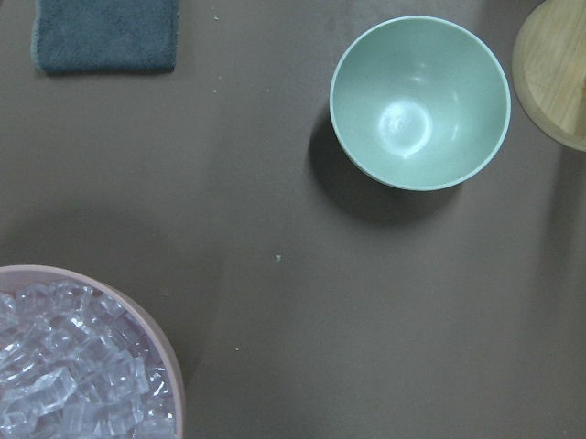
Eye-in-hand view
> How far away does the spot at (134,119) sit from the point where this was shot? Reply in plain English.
Seen from the camera, the spot at (134,119) lies at a depth of 37.1 centimeters.
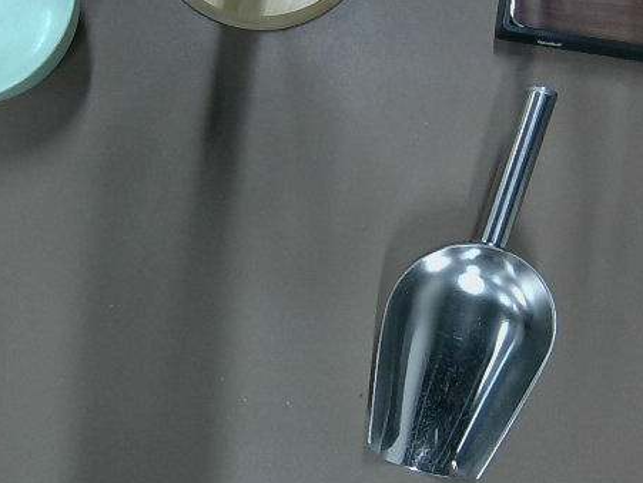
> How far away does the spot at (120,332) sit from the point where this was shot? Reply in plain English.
Seen from the camera, the spot at (120,332) lies at a depth of 41.1 centimeters.
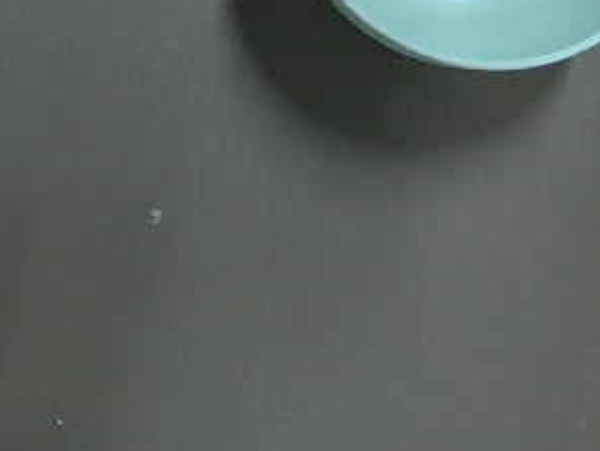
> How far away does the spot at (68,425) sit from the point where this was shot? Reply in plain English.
Seen from the camera, the spot at (68,425) lies at a depth of 34.4 centimeters.
